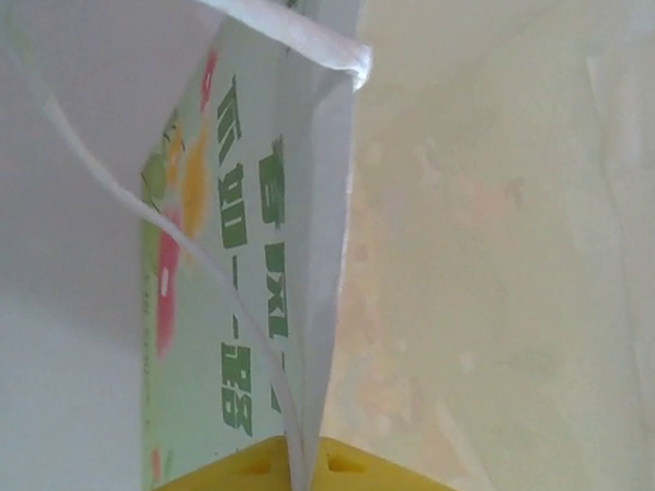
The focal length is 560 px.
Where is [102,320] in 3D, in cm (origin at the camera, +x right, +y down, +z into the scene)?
(-14.3, 4.8, 34.2)

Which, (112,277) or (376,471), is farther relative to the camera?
(112,277)

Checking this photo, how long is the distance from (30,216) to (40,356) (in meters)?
0.089

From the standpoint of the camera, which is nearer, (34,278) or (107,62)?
(34,278)

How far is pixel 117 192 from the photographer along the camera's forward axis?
35.5cm

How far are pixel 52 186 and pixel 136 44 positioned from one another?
115 mm

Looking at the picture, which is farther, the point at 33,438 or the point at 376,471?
the point at 33,438

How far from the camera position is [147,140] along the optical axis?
370mm

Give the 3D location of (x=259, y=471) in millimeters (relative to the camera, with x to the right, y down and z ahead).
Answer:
(-10, 33, 78)

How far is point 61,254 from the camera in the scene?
0.344 m

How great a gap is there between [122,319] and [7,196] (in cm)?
10.8

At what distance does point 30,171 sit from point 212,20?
165 mm

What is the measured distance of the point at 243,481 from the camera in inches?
2.90

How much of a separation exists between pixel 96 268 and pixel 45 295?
0.035 meters

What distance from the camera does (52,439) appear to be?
0.323 m

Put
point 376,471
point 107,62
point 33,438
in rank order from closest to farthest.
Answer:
point 376,471
point 33,438
point 107,62

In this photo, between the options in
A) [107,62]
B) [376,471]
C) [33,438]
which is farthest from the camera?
[107,62]

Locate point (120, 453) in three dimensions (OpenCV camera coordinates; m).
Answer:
(-0.127, 0.128, 0.330)

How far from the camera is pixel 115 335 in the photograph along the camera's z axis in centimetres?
34.2

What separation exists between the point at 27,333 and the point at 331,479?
1.044 ft

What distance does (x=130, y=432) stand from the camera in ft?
1.094

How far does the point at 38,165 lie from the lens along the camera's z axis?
35.1 cm

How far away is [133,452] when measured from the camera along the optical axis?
1.087ft
